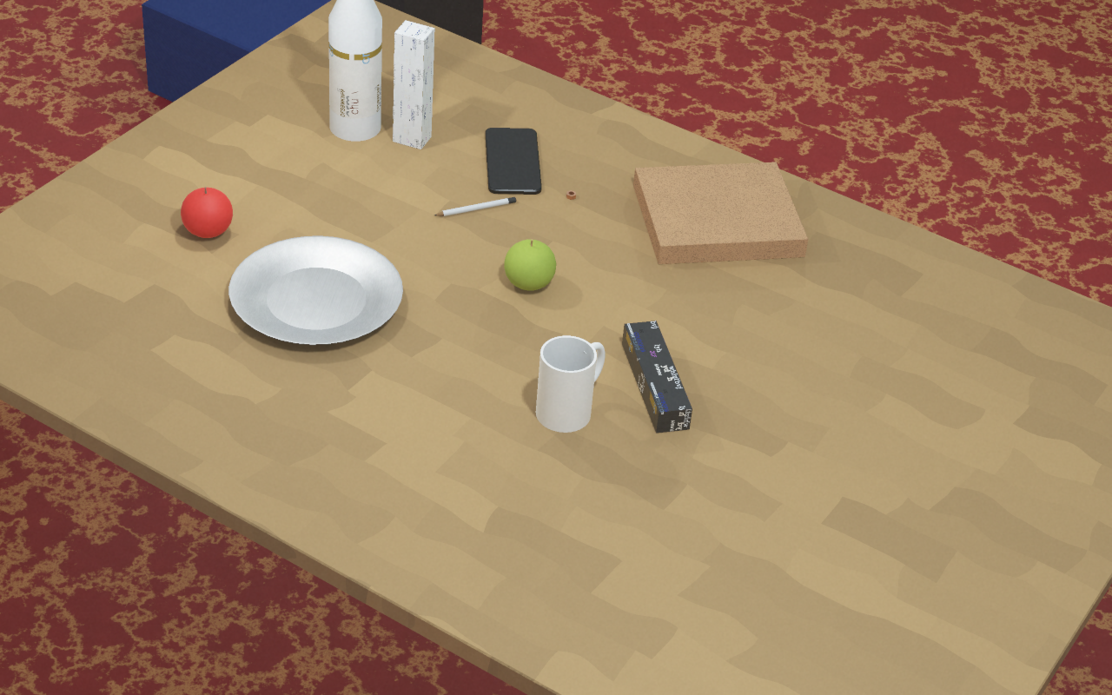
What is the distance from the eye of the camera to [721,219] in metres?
2.87

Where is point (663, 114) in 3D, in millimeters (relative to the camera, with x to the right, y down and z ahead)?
(235, -511, 4478)

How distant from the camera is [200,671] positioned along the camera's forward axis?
3.20 metres

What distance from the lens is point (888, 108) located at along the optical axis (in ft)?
14.95

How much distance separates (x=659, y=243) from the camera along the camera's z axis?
9.250 ft

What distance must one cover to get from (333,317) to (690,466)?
1.719ft

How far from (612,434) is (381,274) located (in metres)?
0.42

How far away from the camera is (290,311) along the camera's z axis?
106.34 inches

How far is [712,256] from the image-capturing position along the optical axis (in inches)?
111.90

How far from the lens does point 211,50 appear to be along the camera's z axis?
4.22 metres

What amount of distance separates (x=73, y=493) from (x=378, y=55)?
3.366ft

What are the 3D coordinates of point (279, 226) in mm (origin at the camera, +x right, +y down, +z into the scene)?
(-385, -169, 2847)

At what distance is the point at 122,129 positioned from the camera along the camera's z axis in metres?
4.30

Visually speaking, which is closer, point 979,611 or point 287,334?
point 979,611

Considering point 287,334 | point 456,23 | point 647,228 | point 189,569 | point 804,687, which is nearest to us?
point 804,687

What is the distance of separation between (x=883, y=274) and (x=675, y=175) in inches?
13.05

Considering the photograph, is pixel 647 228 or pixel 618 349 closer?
pixel 618 349
